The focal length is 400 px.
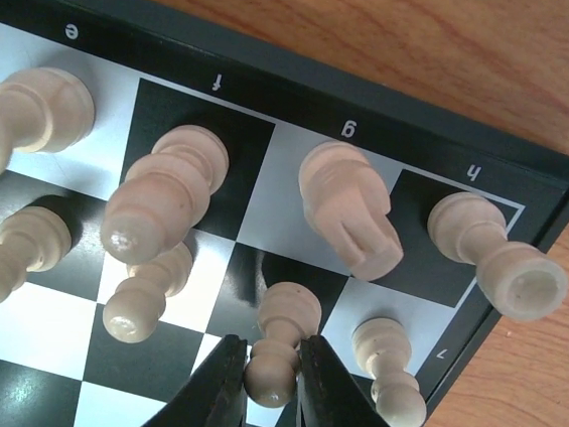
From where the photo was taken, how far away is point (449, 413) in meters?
0.15

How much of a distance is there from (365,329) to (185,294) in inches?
1.99

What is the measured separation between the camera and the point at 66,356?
117 millimetres

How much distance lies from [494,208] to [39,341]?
0.13 m

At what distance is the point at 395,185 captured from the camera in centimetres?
9.6

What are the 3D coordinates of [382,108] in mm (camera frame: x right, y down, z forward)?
(22, -24, 89)

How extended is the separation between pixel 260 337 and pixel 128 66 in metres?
0.08

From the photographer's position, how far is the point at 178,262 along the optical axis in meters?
0.10

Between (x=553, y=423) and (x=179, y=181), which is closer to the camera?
(x=179, y=181)

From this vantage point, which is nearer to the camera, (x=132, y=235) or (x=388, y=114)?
(x=132, y=235)

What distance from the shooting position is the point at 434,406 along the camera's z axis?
126 mm

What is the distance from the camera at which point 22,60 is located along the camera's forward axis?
0.08 metres

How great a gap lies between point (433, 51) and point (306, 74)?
37mm

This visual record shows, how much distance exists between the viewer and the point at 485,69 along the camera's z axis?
0.10 meters

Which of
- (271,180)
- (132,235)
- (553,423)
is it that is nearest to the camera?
(132,235)

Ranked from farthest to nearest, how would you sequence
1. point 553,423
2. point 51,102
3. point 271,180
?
point 553,423 > point 271,180 > point 51,102

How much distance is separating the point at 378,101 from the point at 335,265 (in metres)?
0.04

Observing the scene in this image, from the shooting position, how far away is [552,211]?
9.9cm

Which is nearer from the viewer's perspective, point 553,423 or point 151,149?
point 151,149

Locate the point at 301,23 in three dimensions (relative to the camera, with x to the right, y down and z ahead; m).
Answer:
(0.004, -0.047, 0.097)

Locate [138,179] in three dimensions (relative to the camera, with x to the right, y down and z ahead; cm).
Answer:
(-2.3, -0.5, 6.1)

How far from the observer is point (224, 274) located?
0.346 ft

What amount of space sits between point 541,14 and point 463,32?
18mm
